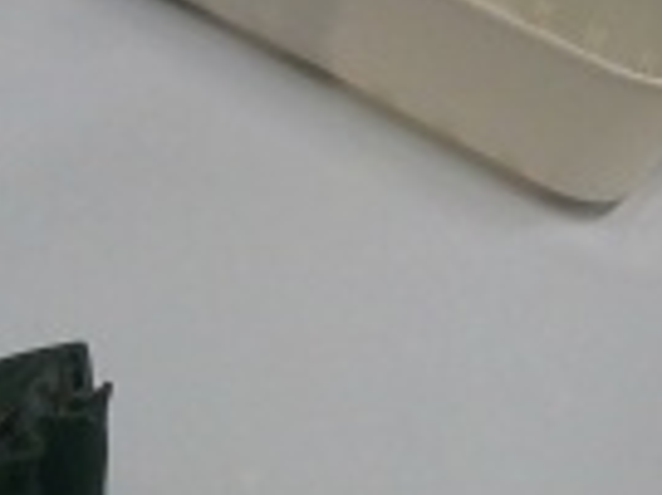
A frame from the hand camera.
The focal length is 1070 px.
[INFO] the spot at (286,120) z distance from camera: 34.8 centimeters
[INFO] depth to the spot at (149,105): 33.5 centimeters
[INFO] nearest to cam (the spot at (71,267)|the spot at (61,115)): the spot at (71,267)
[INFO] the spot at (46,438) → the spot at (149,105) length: 25.9 centimeters
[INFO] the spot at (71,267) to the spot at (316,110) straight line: 12.3 centimeters
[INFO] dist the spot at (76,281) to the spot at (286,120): 11.2 centimeters
